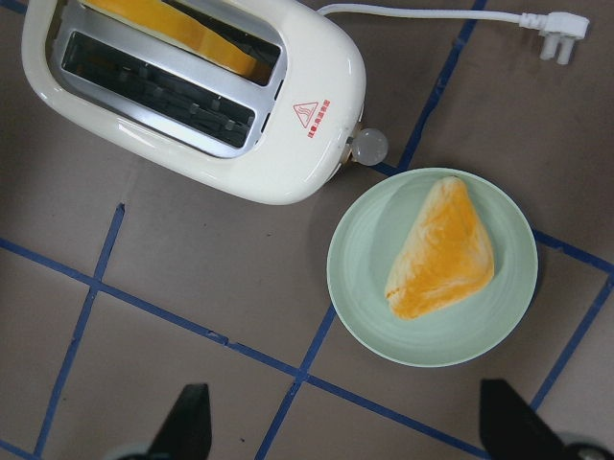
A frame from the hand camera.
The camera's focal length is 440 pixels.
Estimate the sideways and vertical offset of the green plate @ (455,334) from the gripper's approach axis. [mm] Right 135 mm, down 75 mm.
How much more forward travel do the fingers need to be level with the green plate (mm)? 283 mm.
